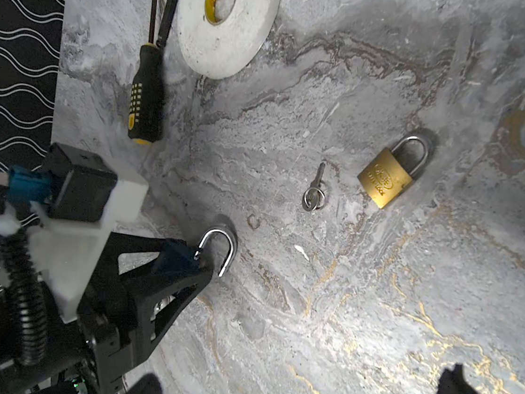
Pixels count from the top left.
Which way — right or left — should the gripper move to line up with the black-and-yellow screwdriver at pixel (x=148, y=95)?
Left.
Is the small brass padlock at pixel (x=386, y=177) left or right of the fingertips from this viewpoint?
Right.
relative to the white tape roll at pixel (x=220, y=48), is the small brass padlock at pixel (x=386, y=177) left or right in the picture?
Right.
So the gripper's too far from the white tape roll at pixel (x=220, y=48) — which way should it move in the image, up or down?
Up.
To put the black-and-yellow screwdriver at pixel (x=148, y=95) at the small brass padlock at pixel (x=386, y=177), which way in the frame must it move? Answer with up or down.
Down.
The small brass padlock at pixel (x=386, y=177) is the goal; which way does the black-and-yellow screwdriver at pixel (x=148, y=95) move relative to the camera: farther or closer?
Closer.
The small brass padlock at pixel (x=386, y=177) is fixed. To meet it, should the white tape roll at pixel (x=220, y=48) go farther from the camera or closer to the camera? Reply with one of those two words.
Closer.
